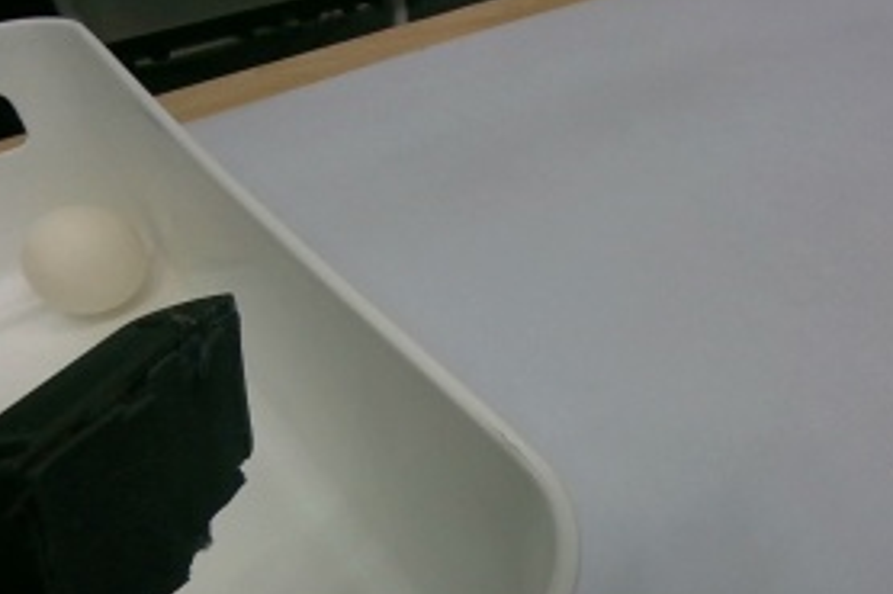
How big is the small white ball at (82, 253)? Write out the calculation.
Physical size ≈ 4.2 cm
Edges: (60, 209), (112, 313)
Size in the image = sqrt((112 - 60)^2 + (313 - 209)^2) = 116 px
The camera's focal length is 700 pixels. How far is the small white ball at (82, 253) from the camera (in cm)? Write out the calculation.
Depth = focal length * physical size / size in the image = 700 * 4.2 / 116 = 25.3 cm
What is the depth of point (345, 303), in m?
0.129
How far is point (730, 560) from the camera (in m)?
0.188
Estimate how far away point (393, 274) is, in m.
0.284
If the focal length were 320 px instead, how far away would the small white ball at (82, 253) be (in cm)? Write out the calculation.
Depth = focal length * physical size / size in the image = 320 * 4.2 / 116 = 11.6 cm
